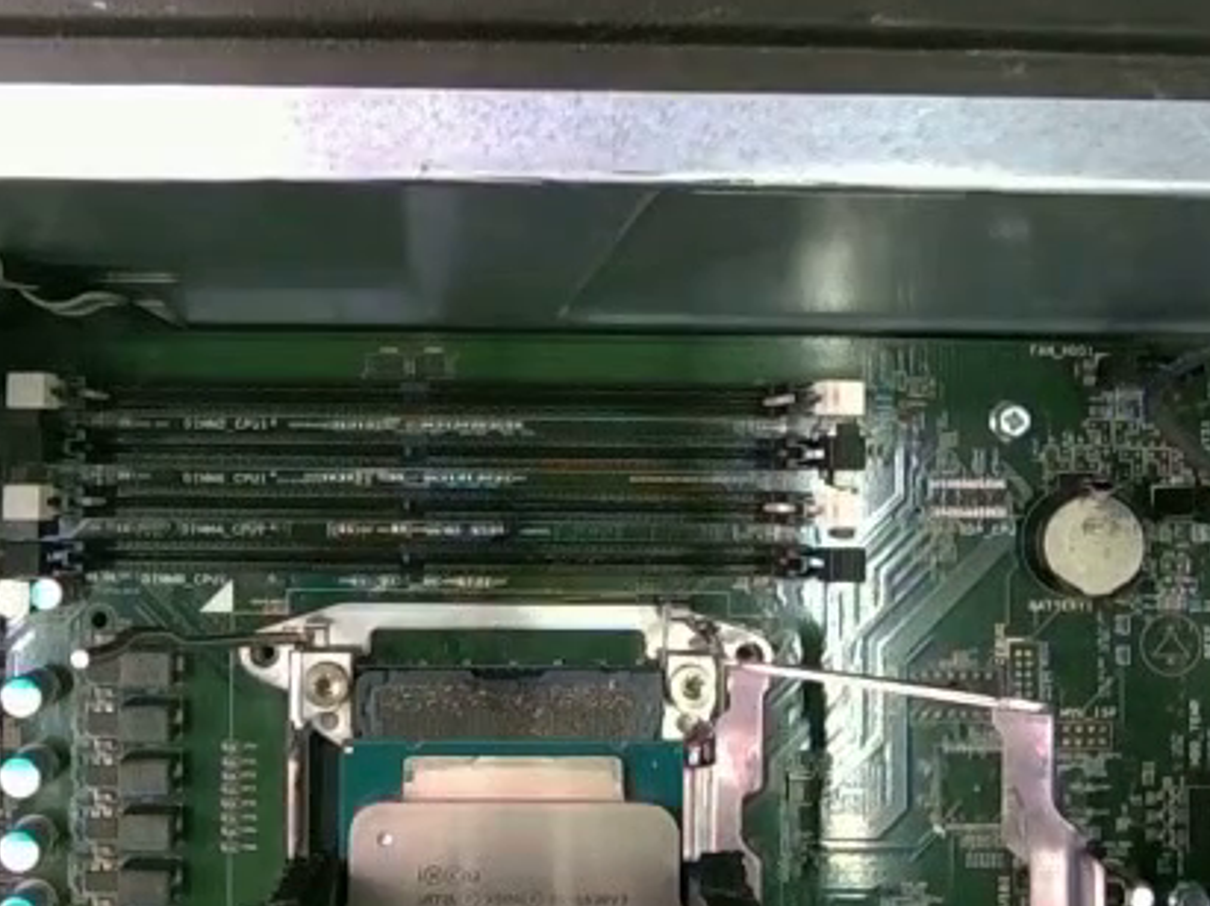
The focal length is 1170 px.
(1) The camera is staying still. Which way should the coin battery move so it's centred from side to side in the photo? Answer in JSON.
Solution: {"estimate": "left"}
(2) Quick one: the coin battery narrower than 3.7 cm? Answer in JSON.
Solution: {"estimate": true}
(3) From the camera's view, does the coin battery sit to the right or to the left of the open socket? Answer in JSON.
Solution: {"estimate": "right"}
(4) Compared with the coin battery, is the open socket down or up in the picture? Answer in JSON.
Solution: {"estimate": "down"}
